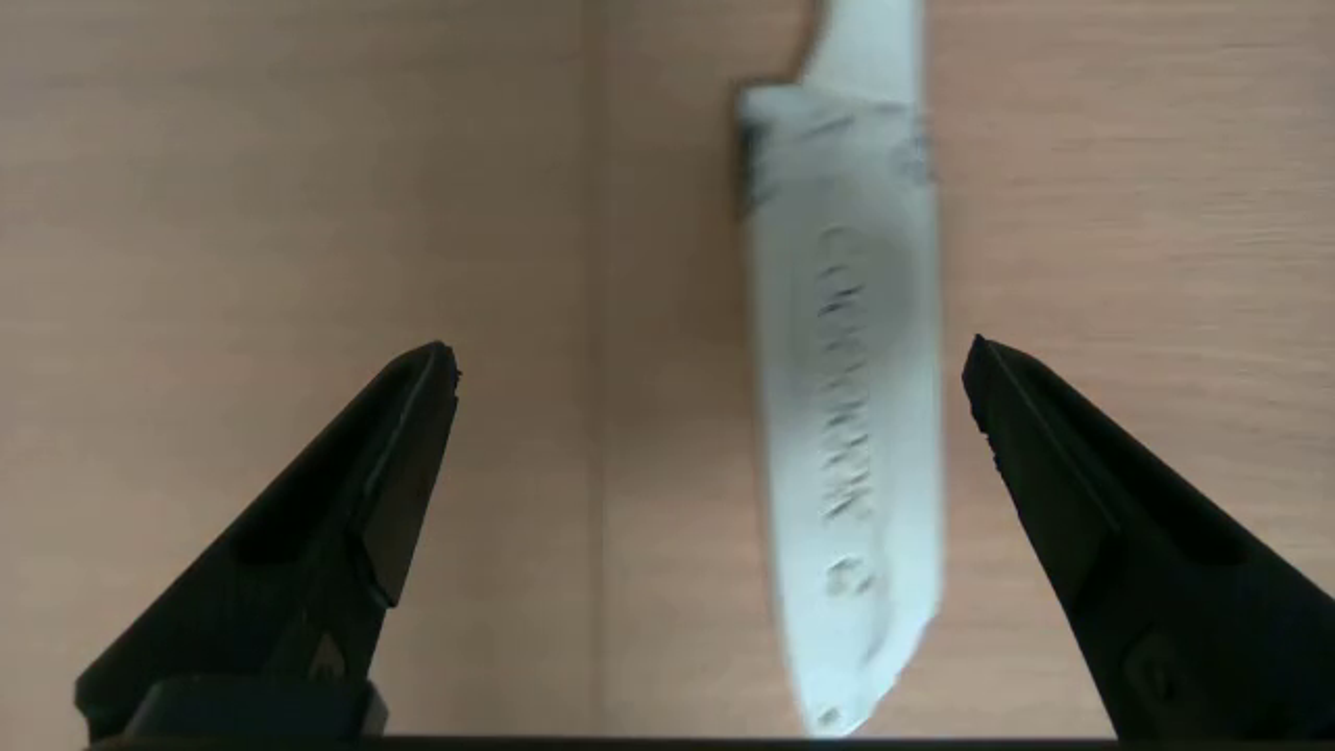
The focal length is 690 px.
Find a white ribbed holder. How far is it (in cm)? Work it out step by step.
Location: (845, 278)
Endpoints: (760, 372), (939, 362)
Apparent size = √((939 - 760)² + (372 - 362)²) = 179 px
Real size ≈ 4.9 cm
Distance = focal length · real size / apparent size = 690 · 4.9 / 179 = 18.9 cm
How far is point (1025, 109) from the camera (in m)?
0.190
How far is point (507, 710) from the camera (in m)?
0.189
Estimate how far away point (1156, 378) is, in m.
0.188
